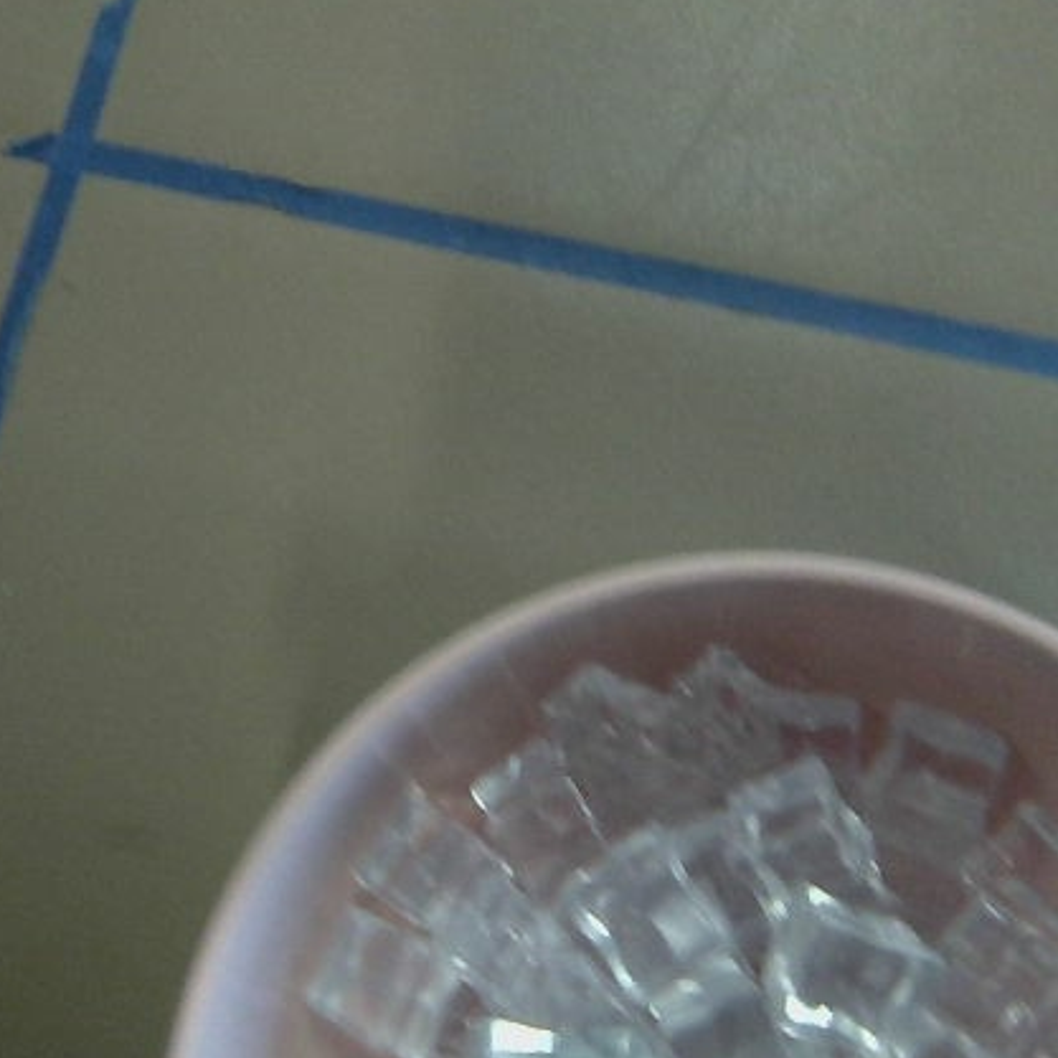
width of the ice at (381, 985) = 0.03 m
